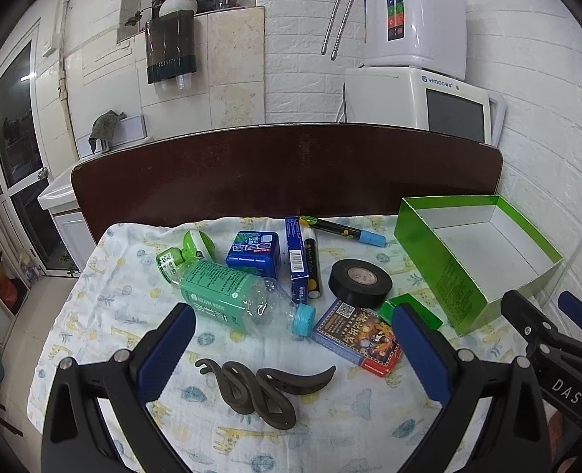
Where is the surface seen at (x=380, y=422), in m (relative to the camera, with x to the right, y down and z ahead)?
(0.079, 0.167, 0.150)

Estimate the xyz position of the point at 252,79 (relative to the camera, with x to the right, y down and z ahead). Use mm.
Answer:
(-134, -536, 666)

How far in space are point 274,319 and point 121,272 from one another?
0.28 meters

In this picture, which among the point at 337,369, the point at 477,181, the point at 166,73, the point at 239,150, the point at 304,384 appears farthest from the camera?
the point at 166,73

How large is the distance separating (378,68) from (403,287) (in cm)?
45.7

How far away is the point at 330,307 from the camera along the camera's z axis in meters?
0.24

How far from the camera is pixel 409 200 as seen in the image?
330 millimetres

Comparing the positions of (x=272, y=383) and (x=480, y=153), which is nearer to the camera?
(x=272, y=383)

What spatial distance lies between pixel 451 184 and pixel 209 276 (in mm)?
415

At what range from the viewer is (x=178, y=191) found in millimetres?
336

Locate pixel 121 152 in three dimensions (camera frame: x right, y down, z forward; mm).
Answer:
(-273, -134, 287)

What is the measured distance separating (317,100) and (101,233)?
77.1 centimetres

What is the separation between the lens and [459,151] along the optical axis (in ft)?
1.01

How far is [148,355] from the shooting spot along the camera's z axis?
6.4 cm

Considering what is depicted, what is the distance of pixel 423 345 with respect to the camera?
7.3 centimetres

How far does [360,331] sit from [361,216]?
0.677 ft

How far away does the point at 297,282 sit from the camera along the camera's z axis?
0.23 m

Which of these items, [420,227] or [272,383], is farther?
[420,227]

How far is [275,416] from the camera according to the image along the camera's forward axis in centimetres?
14.2

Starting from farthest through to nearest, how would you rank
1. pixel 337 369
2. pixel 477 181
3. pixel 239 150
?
pixel 477 181 > pixel 239 150 > pixel 337 369

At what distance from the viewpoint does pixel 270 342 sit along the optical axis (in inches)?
9.02

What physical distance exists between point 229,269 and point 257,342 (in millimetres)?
84

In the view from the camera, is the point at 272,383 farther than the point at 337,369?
No
